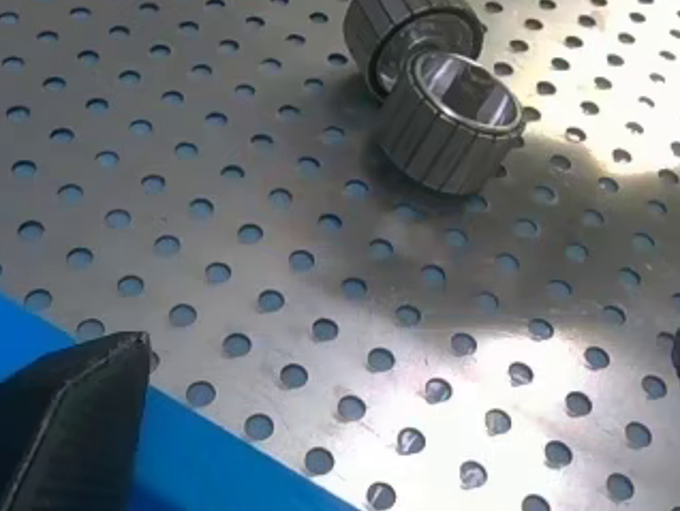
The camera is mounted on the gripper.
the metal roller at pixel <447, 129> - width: 3.4 centimeters.
